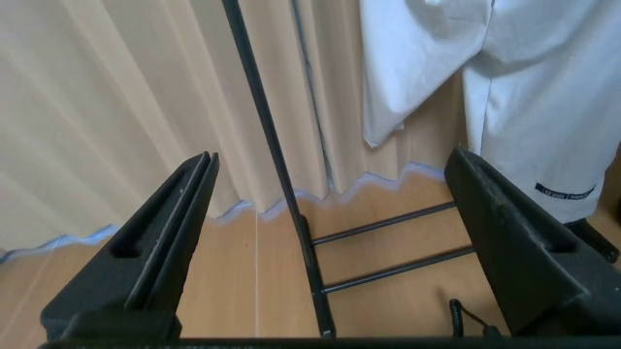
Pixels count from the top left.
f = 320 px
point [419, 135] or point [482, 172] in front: Point [482, 172].
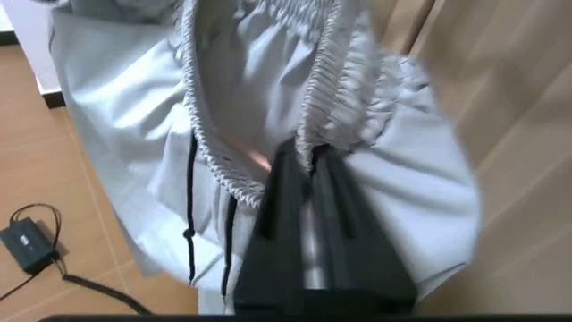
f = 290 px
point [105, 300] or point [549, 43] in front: Point [549, 43].
